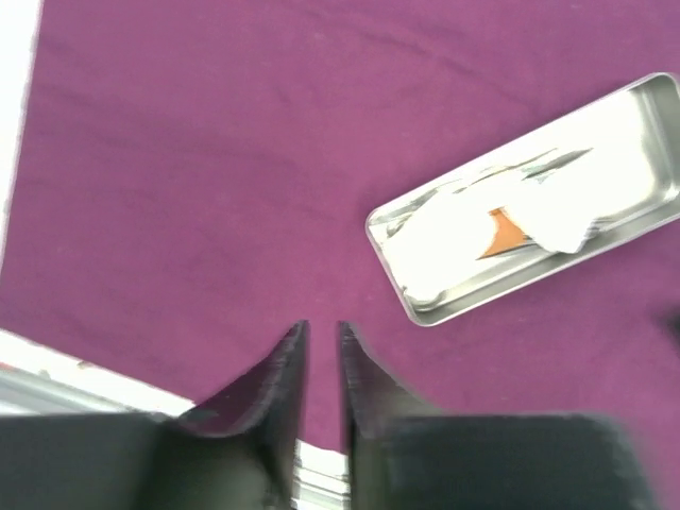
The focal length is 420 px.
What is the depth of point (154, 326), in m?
0.320
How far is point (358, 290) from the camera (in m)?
0.303
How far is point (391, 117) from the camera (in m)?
0.277
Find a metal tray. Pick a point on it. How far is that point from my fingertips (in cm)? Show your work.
Where the fingertips would meet: pixel (324, 327), depth ~ 14.8 cm
Metal tray: pixel (629, 126), depth ~ 26.5 cm
Ahead = object depth - fingertip depth = 26.5 - 14.8 = 11.7 cm
Right of the fingertips ~ 19.1 cm
Down from the fingertips ~ -11.0 cm
Straight-line distance = sqrt(ahead**2 + right**2 + down**2) = sqrt(11.7**2 + 19.1**2 + (-11.0)**2) = 25.0 cm
